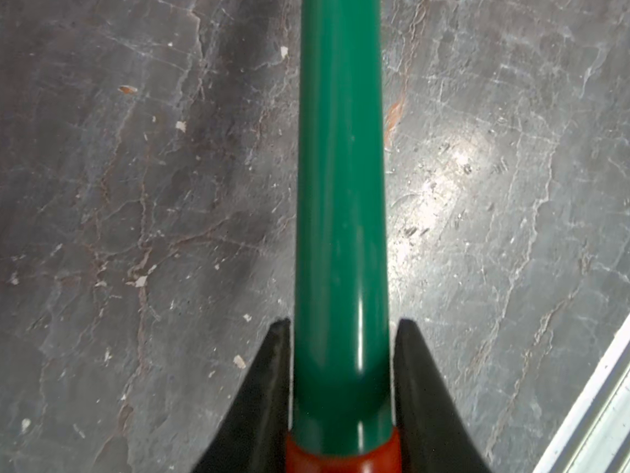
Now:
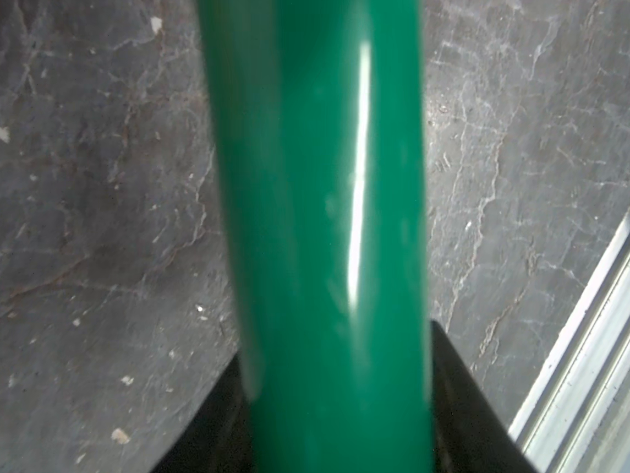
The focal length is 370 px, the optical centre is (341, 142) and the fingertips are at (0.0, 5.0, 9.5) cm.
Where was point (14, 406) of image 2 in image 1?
[172, 324]
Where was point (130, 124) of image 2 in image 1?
[262, 122]
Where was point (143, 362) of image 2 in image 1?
[259, 304]
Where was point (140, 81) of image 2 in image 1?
[271, 92]
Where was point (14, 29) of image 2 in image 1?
[195, 55]
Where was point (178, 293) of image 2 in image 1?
[287, 253]
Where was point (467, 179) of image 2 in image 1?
[523, 181]
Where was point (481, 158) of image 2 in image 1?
[535, 163]
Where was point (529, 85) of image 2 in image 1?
[580, 101]
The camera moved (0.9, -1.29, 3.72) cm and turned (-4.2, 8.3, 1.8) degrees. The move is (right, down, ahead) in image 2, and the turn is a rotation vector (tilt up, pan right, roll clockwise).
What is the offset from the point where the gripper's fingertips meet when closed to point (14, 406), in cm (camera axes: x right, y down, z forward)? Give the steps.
Same point in image 1: (172, 324)
Lens distortion: small
Without the rotation = (172, 324) rotated by (4.2, -8.3, -1.8) degrees = (115, 310)
Disparity in x = 115 − 14 = 101 px
Pixels from centre = 115 − 341 = -226 px
Depth = (focal length × move right − pixels from centre × move ahead) ÷ disparity = (370 × 0.9 − (-226) × 3.72) ÷ 101 = (333 − (-840.72)) ÷ 101 = 1173.72 ÷ 101 = 11.6 cm
Right of the camera ≈ -10.3 cm
Down from the camera ≈ 7.8 cm
Offset = (right, down, depth) − fingertips = (-10.3, 7.8, 11.6) − (0.0, 5.0, 9.5) = (-10.3, 2.8, 2.1) cm
Is that point where the fingertips would close? no
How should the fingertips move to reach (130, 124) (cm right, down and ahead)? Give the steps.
Same point in image 1: (262, 122)
Lens distortion: small
Without the rotation = (262, 122) rotated by (4.2, -8.3, -1.8) degrees = (202, 97)
Disparity in x = 202 − 130 = 72 px
Pixels from centre = 202 − 341 = -139 px
Depth = (focal length × move right − pixels from centre × move ahead) ÷ disparity = (370 × 0.9 − (-139) × 3.72) ÷ 72 = (333 − (-517.08)) ÷ 72 = 850.08 ÷ 72 = 11.8 cm
Right of the camera = (x − centre x) × depth ÷ focal length = (130 − 341) × 11.8 ÷ 370 = -6.7 cm
Down from the camera = (y − centre y) × depth ÷ focal length = (124 − 142) × 11.8 ÷ 370 = -0.6 cm
Offset = (right, down, depth) − fingertips = (-6.7, -0.6, 11.8) − (0.0, 5.0, 9.5) = (-6.7, -5.6, 2.3) cm
Is that point where the fingertips would close? no
